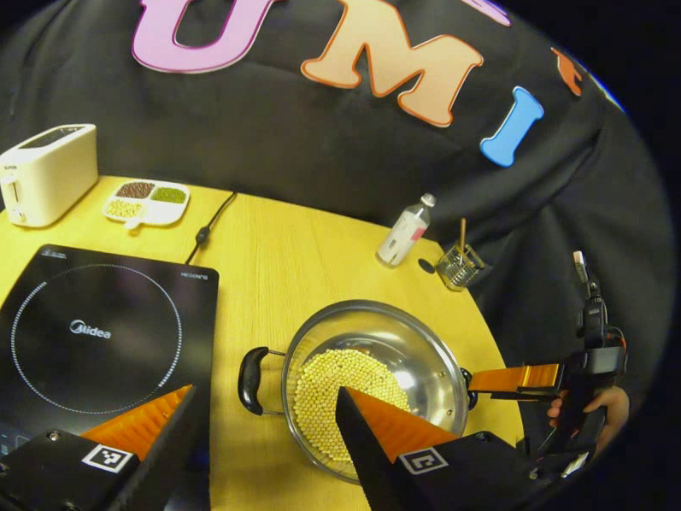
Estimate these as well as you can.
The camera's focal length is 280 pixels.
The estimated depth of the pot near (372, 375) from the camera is 347 millimetres.
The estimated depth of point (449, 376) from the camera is 335 millimetres.
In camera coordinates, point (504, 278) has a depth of 912 millimetres.
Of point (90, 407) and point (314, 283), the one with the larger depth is point (314, 283).
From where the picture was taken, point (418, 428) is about 98 millimetres away.
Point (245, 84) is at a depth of 419 millimetres.
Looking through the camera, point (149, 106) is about 388 millimetres away.
